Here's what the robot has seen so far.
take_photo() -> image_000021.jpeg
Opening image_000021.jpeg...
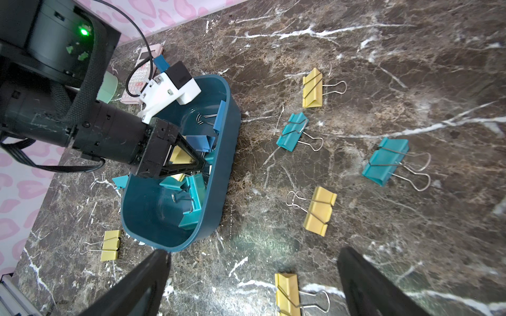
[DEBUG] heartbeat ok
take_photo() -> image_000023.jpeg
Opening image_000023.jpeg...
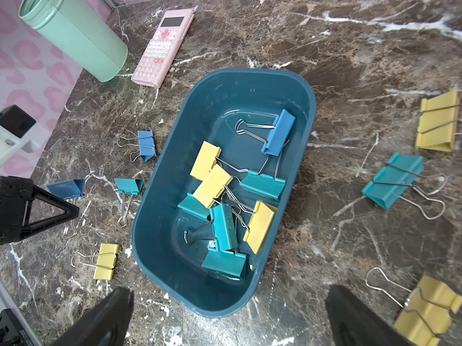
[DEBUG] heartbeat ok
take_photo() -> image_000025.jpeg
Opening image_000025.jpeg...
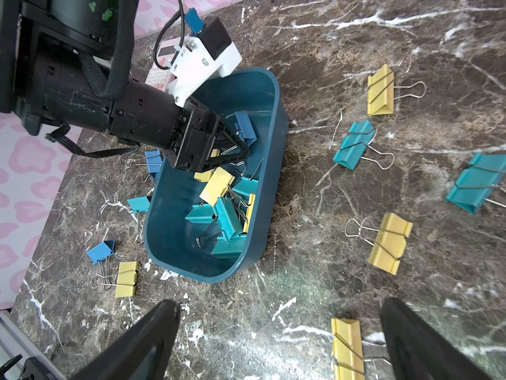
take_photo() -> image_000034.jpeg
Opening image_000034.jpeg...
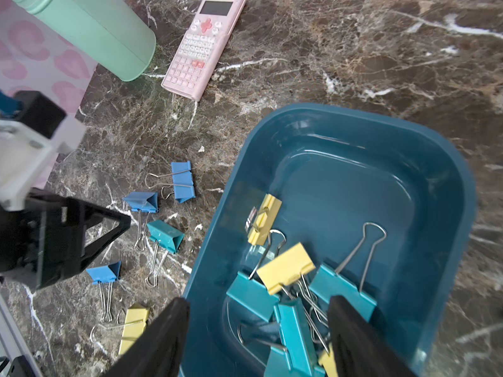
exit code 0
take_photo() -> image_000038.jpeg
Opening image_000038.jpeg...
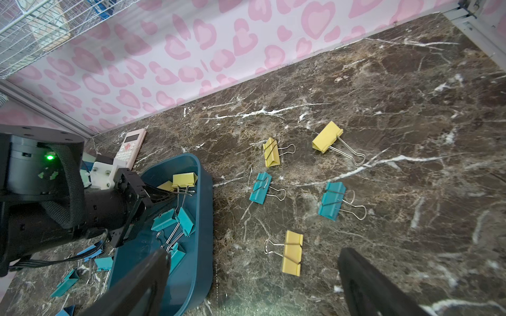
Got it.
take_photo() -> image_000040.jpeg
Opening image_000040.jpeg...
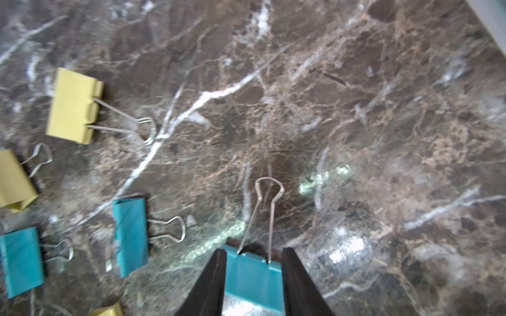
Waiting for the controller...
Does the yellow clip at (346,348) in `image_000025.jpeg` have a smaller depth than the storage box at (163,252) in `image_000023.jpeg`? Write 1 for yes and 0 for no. 1
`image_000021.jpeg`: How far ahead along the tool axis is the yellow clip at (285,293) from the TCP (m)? 0.055 m
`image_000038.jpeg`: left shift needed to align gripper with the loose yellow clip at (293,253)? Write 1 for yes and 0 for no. 0
